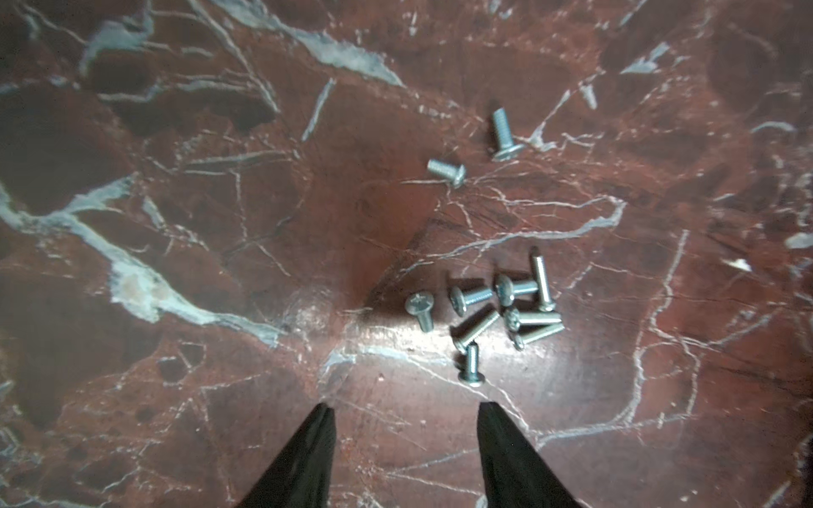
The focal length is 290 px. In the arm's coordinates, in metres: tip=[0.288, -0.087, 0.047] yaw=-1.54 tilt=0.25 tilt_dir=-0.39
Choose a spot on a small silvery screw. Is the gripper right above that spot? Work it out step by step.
Small silvery screw: pixel (419, 305)
Going straight down, the gripper lands at: (399, 358)
Gap right in the image ≈ 0.009 m
Gap up in the image ≈ 0.025 m
Image right, in the arm's axes = (cos(yaw), sin(yaw)) = (cos(-1.54), sin(-1.54)) = (0.031, -1.000)
Image up, in the arm's axes = (-sin(yaw), cos(yaw)) = (1.000, 0.031)
Move = gap right * image right + gap up * image up = 0.009 * (0.031, -1.000) + 0.025 * (1.000, 0.031) = (0.025, -0.008) m
Target = tip + move = (0.288, -0.087) + (0.025, -0.008) = (0.313, -0.095) m
Length of the move = sqrt(0.025^2 + (-0.008)^2) = 0.026 m
Lined up (within 0.02 m)? 0.026 >= 0.02, so no
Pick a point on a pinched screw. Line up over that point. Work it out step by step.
Pinched screw: pixel (515, 318)
Going straight down, the gripper lands at: (399, 358)
Gap right in the image ≈ 0.048 m
Gap up in the image ≈ 0.020 m
Image right, in the arm's axes = (cos(yaw), sin(yaw)) = (cos(-1.54), sin(-1.54)) = (0.031, -1.000)
Image up, in the arm's axes = (-sin(yaw), cos(yaw)) = (1.000, 0.031)
Move = gap right * image right + gap up * image up = 0.048 * (0.031, -1.000) + 0.020 * (1.000, 0.031) = (0.021, -0.047) m
Target = tip + move = (0.288, -0.087) + (0.021, -0.047) = (0.309, -0.134) m
Length of the move = sqrt(0.021^2 + (-0.047)^2) = 0.051 m
Lined up to begin with (within 0.02 m)? 0.051 >= 0.02, so no
